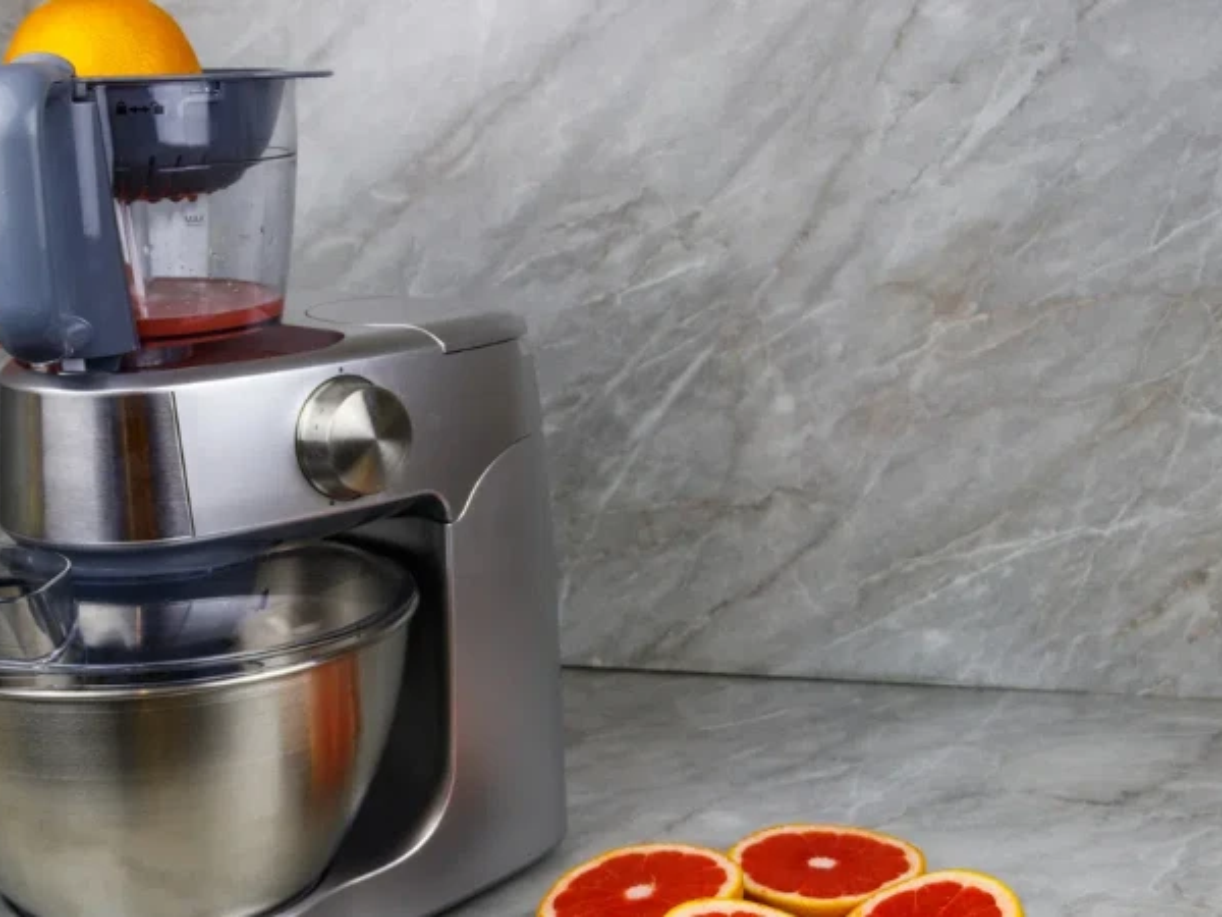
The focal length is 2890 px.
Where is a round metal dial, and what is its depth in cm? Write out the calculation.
Pixel: (353, 437)
Opposite edges: (343, 498), (363, 380)
Size in the image = sqrt((363 - 343)**2 + (498 - 380)**2) = 120 px
Actual size ~ 5.1 cm
Depth = focal length * actual size / size in the image = 2890 * 5.1 / 120 = 122.8 cm
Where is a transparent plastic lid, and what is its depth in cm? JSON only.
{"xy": [119, 612], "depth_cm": 122.3}
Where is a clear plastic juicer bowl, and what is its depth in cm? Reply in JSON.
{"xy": [147, 190], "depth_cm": 121.3}
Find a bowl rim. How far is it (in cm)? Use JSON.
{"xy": [161, 671], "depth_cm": 117.9}
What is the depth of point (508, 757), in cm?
133.7
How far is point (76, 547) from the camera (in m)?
1.206
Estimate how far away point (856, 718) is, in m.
1.567
